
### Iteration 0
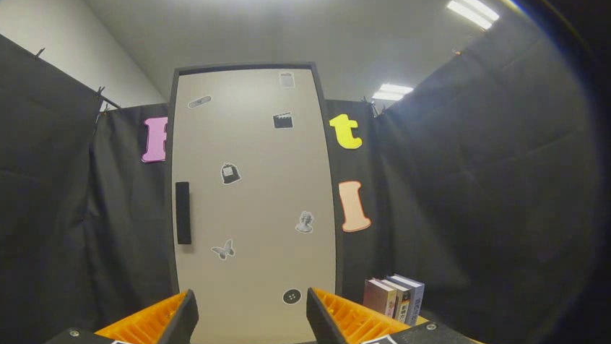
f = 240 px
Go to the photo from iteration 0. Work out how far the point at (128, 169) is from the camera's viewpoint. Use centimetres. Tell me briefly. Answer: Its depth is about 108.2 cm.

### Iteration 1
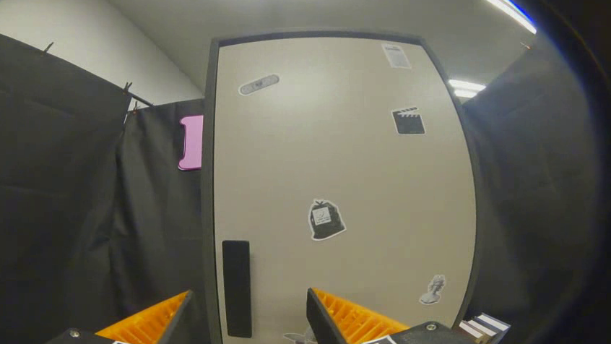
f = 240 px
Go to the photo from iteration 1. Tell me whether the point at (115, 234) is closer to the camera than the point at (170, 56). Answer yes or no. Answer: Yes
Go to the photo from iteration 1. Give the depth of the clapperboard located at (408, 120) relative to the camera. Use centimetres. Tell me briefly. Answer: 27.8 cm.

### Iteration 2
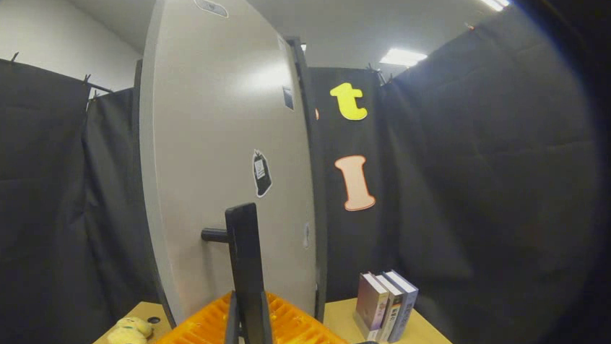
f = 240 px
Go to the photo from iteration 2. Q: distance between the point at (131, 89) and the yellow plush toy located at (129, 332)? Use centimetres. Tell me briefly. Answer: Looks like 146.0 cm.

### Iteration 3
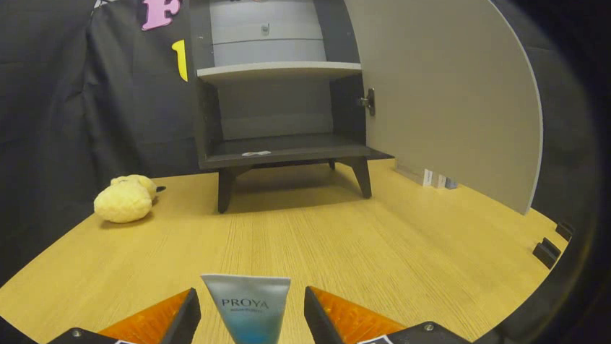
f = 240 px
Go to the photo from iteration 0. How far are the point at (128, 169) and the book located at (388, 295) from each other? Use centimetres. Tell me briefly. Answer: roughly 143.4 cm
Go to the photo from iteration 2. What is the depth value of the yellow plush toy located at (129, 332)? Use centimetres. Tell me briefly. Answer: About 39.0 cm from the camera.
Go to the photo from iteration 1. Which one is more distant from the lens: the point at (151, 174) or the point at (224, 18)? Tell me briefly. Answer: The point at (224, 18) is deeper.
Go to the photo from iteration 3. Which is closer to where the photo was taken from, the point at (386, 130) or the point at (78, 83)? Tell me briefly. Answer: Should be the point at (386, 130).
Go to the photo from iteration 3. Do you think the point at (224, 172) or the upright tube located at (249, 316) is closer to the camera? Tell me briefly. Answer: The upright tube located at (249, 316) is closer.
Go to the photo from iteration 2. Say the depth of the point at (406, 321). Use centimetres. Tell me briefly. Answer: Somewhere near 48.7 cm.
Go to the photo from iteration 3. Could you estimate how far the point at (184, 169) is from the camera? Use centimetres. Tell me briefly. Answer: Maybe 84.5 cm.
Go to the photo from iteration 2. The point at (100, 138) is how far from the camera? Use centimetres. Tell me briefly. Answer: That's 90.8 cm.
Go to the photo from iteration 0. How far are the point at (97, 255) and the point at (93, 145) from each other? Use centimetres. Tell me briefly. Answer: Somewhere around 78.6 cm.
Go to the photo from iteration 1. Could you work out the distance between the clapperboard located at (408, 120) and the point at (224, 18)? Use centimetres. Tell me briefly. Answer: I get 231.8 cm.
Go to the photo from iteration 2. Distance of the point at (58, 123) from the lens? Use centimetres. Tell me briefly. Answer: I'd say 68.0 cm.
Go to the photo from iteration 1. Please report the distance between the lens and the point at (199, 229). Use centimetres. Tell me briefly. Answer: About 92.8 cm.
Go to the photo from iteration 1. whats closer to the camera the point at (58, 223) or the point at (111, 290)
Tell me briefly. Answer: Closer: the point at (58, 223)
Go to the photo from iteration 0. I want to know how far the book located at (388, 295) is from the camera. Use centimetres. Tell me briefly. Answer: Looks like 57.8 cm.
